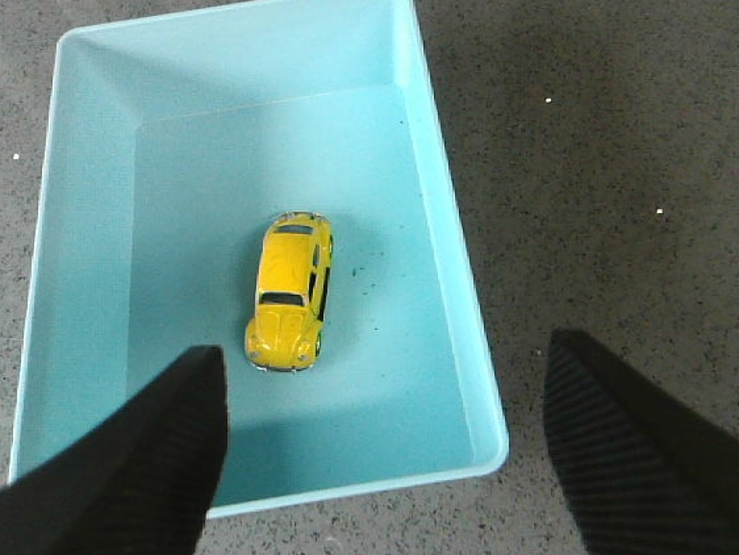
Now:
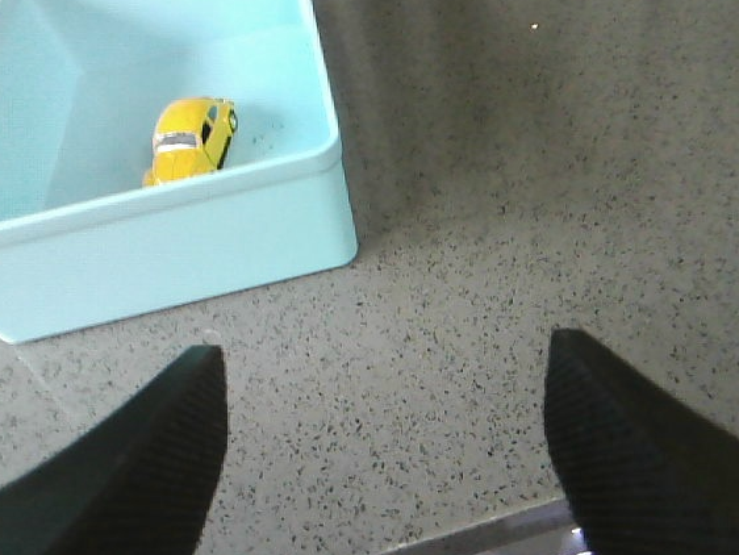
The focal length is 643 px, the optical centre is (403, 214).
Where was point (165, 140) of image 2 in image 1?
[268, 295]
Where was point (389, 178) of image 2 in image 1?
[504, 350]
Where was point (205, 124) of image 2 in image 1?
[311, 276]
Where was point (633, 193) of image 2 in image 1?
out of view
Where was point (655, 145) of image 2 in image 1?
out of view
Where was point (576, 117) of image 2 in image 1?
[707, 295]
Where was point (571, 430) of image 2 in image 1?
on the gripper
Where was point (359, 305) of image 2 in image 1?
[482, 528]
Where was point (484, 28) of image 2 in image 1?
[605, 131]
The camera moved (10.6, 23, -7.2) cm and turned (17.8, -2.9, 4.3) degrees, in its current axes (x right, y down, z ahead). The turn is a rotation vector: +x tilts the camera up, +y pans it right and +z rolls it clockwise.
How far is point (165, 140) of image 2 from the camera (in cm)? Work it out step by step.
Match in image 1: (268, 295)
Lens distortion: small
Without the rotation = (268, 295) rotated by (-17.8, 2.9, -4.3) degrees = (306, 522)
Parallax in y = 522 − 140 = 382 px
Pixels from centre = 522 − 214 = 308 px
Depth = (focal length × move down − pixels from centre × move ahead) / parallax = (643 × 23 − 308 × (-7.2)) / 382 = (14789 − (-2217.6)) / 382 = 17006.6 / 382 = 44.5 cm
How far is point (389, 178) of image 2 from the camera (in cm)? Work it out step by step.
Match in image 1: (504, 350)
Lens distortion: small
Without the rotation = (504, 350) rotated by (-17.8, 2.9, -4.3) degrees = (572, 573)
Parallax in y = 573 − 178 = 395 px
Pixels from centre = 573 − 214 = 359 px
Depth = (focal length × move down − pixels from centre × move ahead) / parallax = (643 × 23 − 359 × (-7.2)) / 395 = (14789 − (-2584.8)) / 395 = 17373.8 / 395 = 44.0 cm
